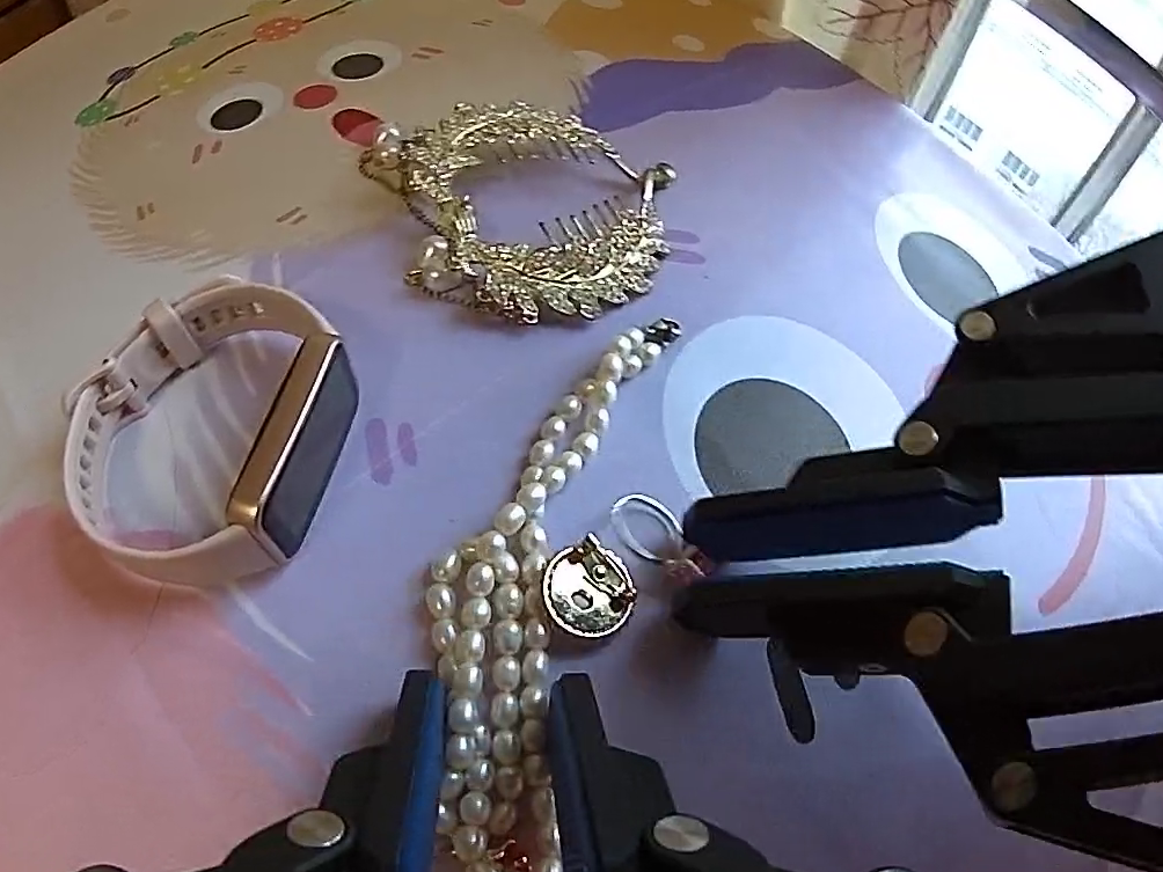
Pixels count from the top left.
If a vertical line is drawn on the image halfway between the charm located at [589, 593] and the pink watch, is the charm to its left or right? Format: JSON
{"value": "right"}
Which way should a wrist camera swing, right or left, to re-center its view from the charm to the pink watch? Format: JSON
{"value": "left"}
